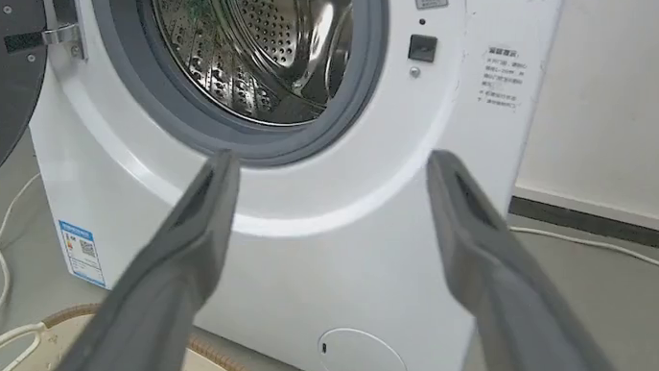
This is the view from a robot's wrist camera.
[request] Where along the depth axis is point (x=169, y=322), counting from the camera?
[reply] It's roughly 7.5cm from the lens.
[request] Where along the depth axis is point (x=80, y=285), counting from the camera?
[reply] It's roughly 78.2cm from the lens.
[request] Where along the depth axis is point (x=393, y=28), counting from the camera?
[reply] It's roughly 39.2cm from the lens.
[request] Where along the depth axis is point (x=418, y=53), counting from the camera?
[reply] It's roughly 39.3cm from the lens.
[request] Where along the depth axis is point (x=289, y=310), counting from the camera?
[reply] It's roughly 59.7cm from the lens.
